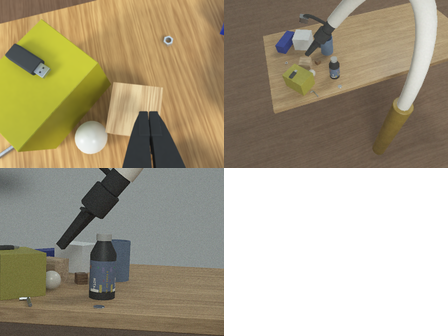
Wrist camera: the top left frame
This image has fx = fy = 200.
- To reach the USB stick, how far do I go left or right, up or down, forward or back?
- 122 mm left, 46 mm up, 35 mm forward
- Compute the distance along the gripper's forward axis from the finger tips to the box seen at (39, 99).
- 17 mm
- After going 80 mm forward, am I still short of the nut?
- yes
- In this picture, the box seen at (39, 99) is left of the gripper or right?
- left
